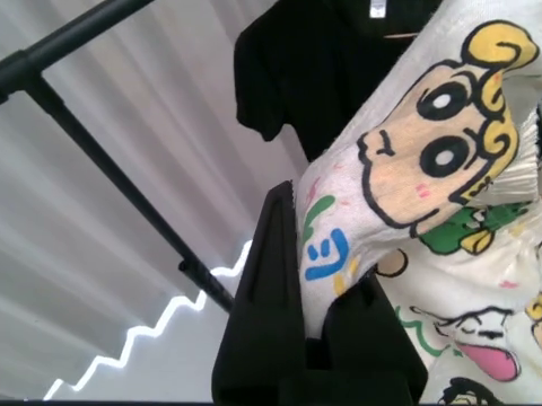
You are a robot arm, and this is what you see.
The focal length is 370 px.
Between point x=200, y=76 and point x=123, y=268, the one that lies farther from the camera is point x=123, y=268.
Between point x=94, y=379 and point x=19, y=265, the one that lies farther from the camera is point x=94, y=379.
Straight-line distance, point x=59, y=204 to point x=94, y=379: 775 millimeters.
The z-distance from the camera to point x=18, y=221 is 921 millimeters.
From the viewpoint of this photo, point x=188, y=18 is 868 millimeters away.
Relative to the camera, point x=59, y=204 sits at a depth of 951 millimeters.
